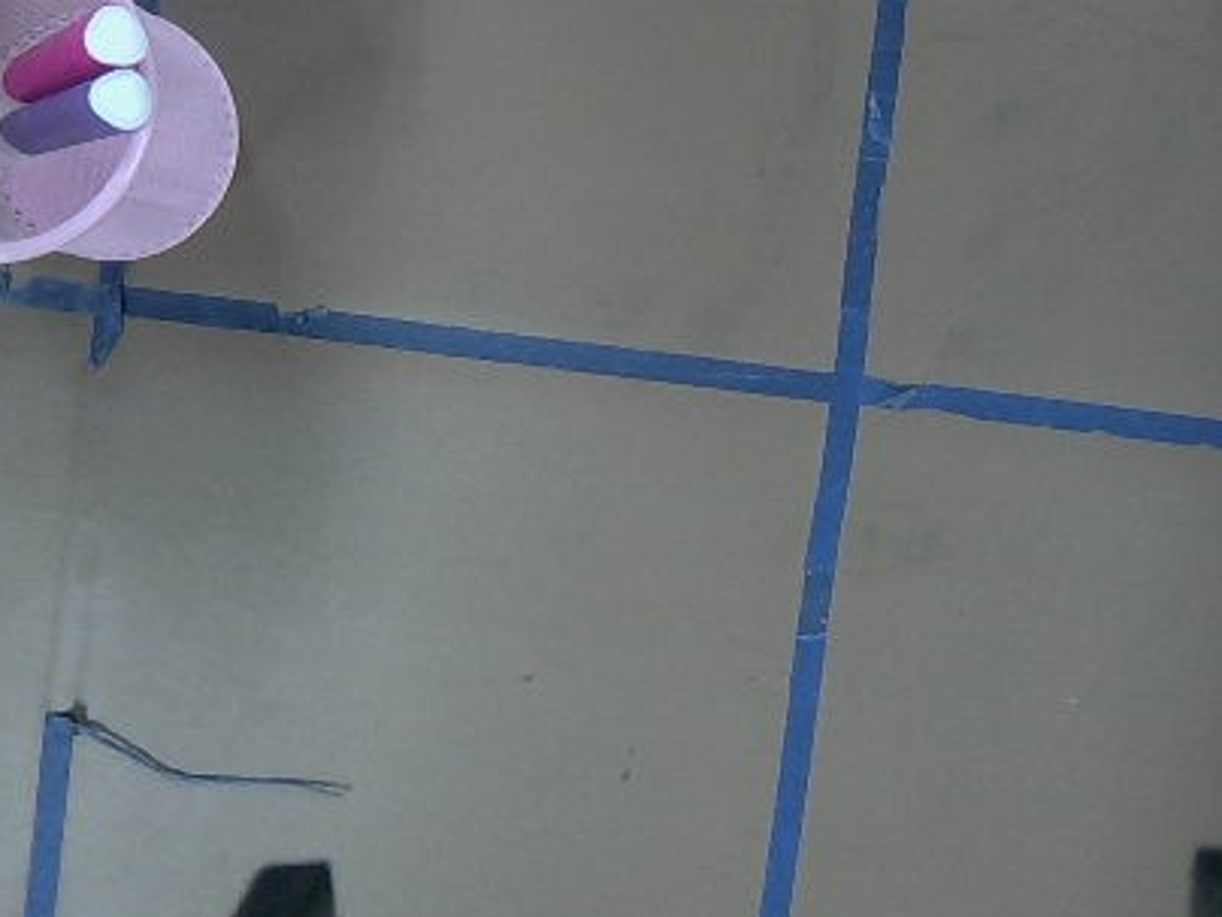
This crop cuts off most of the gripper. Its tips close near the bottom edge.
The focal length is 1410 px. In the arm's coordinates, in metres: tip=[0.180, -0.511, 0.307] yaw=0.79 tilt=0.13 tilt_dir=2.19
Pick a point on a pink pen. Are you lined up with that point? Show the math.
Pink pen: at (104, 40)
Going straight down, the gripper lands at: (671, 569)
Error right in the image ≈ -0.144 m
Error up in the image ≈ 0.151 m
Image right, in the arm's axes = (cos(yaw), sin(yaw)) = (cos(0.79), sin(0.79)) = (0.704, 0.710)
Image up, in the arm's axes = (-sin(yaw), cos(yaw)) = (-0.710, 0.704)
Move = error right × image right + error up × image up = -0.144 × (0.704, 0.710) + 0.151 × (-0.710, 0.704) = (-0.209, 0.004) m
Target = tip + move = (0.180, -0.511) + (-0.209, 0.004) = (-0.029, -0.507) m
Length of the move = √((-0.209)² + 0.004²) = 0.209 m
Lined up (within 0.02 m)? 0.209 ≥ 0.02, so no
